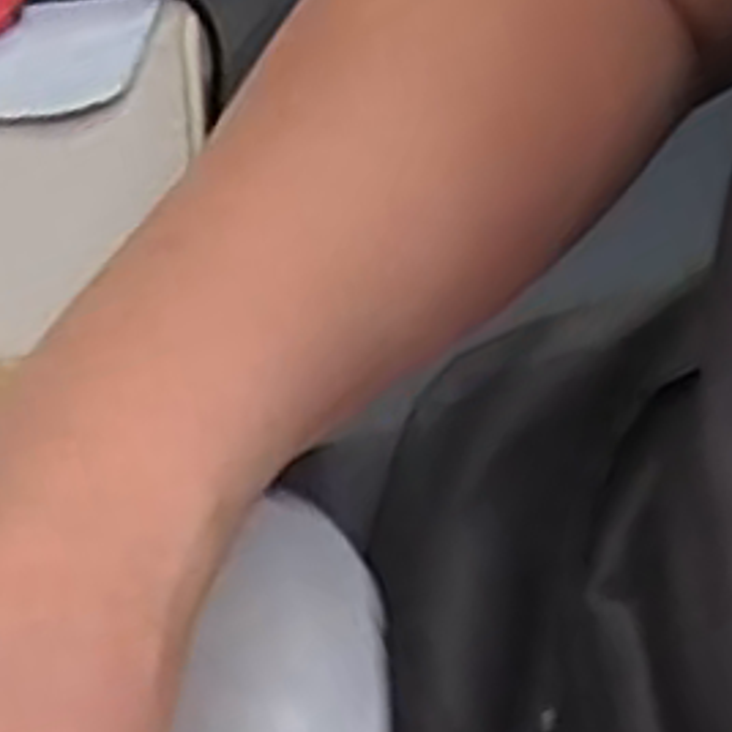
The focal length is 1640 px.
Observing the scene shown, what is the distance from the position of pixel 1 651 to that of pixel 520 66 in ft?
0.554

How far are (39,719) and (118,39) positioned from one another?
0.803 ft

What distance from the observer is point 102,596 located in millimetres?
255

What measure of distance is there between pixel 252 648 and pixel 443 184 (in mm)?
100

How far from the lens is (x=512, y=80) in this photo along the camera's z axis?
0.343 meters

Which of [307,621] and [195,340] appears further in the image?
[307,621]

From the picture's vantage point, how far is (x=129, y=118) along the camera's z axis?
42.3 centimetres

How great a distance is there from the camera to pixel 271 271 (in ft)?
0.995

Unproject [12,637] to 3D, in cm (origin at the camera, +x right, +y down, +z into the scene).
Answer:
(-5.4, 4.1, 24.7)

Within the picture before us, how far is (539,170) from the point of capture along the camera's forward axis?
1.151 ft

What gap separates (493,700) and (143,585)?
0.251m

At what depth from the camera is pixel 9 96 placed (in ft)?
1.401

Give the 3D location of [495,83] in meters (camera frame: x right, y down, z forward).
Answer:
(0.027, -0.058, 0.341)

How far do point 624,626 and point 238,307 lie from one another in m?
0.178

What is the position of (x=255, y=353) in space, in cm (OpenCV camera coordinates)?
(-2.0, -0.2, 29.5)

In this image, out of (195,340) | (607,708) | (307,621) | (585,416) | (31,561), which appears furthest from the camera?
(585,416)

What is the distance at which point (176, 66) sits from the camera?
1.431 ft

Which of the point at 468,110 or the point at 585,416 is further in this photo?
the point at 585,416

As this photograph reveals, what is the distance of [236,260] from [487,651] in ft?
0.748

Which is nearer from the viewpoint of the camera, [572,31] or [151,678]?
[151,678]

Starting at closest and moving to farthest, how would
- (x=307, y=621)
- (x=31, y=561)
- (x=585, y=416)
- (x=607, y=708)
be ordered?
1. (x=31, y=561)
2. (x=307, y=621)
3. (x=607, y=708)
4. (x=585, y=416)

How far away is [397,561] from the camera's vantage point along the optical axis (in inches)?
20.14

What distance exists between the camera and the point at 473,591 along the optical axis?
50.0 centimetres
